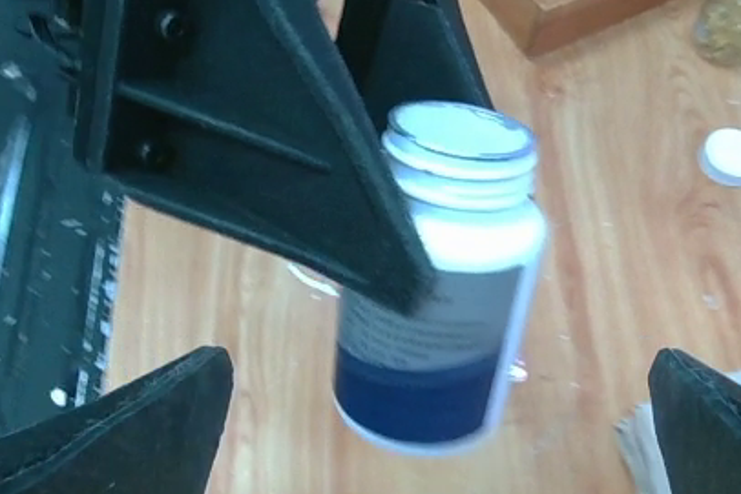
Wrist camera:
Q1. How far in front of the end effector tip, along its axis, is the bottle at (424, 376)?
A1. Looks like 7 millimetres.

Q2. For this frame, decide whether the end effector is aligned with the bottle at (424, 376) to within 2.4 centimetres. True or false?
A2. True

